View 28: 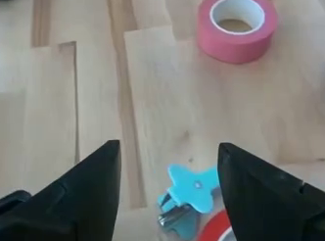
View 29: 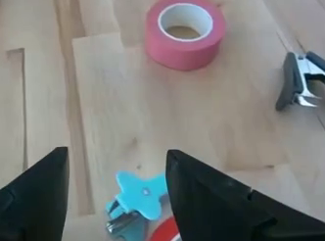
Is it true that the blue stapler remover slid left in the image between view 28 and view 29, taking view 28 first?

Yes.

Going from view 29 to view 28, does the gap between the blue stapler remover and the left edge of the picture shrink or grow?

Grow.

